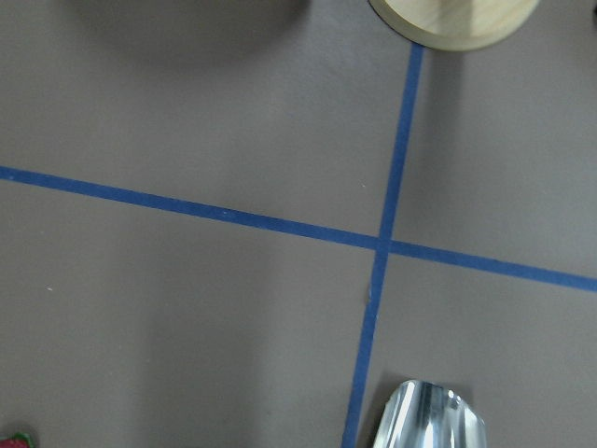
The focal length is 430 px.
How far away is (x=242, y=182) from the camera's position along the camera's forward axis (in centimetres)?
32.9

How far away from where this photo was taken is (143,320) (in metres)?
0.32

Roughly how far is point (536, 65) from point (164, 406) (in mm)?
386

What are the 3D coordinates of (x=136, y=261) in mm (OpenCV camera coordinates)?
(-123, 30, 326)

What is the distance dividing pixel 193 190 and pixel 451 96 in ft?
0.69

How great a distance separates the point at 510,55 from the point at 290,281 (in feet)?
0.80

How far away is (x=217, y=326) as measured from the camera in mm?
324

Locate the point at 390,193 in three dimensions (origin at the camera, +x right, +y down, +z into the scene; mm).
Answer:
(69, -22, 330)

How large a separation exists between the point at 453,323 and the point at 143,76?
303mm

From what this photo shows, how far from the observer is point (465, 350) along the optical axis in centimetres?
32.5

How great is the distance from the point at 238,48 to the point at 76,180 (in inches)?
6.28

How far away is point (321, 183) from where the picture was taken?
329 millimetres

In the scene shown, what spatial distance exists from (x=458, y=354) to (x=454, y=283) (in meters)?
0.05

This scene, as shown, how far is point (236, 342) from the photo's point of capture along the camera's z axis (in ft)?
1.06

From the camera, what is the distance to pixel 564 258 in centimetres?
33.0

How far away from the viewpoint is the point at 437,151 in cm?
33.2

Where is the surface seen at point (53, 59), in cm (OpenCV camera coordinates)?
(-19.0, -12.6, 33.1)

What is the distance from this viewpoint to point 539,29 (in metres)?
0.34
